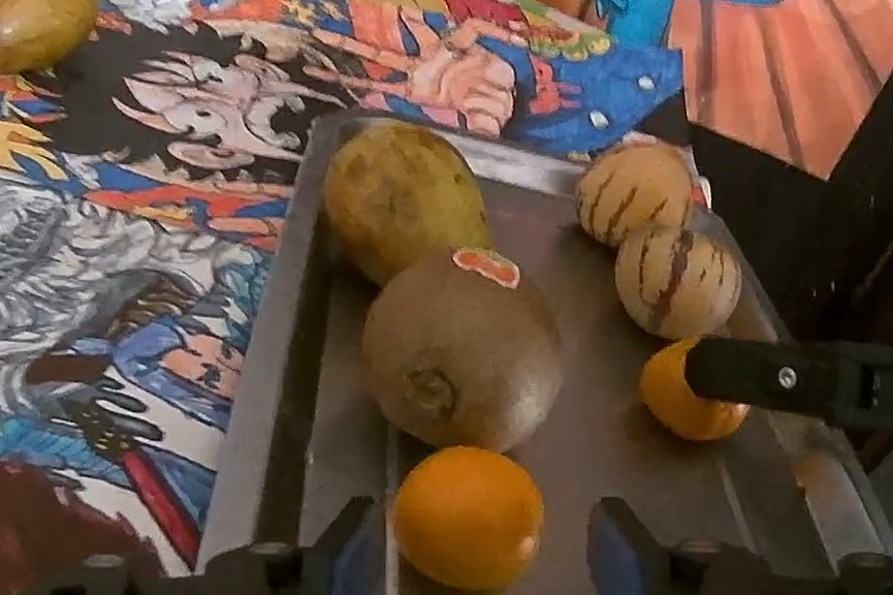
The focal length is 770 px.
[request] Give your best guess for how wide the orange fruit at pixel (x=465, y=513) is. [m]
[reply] 0.034 m.
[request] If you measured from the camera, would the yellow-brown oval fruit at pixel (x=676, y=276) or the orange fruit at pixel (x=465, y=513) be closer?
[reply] The orange fruit.
